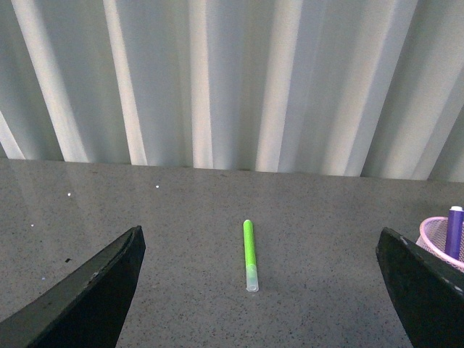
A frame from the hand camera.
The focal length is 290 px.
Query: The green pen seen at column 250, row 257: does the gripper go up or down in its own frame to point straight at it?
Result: down
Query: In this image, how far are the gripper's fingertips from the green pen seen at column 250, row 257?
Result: 34.1 centimetres
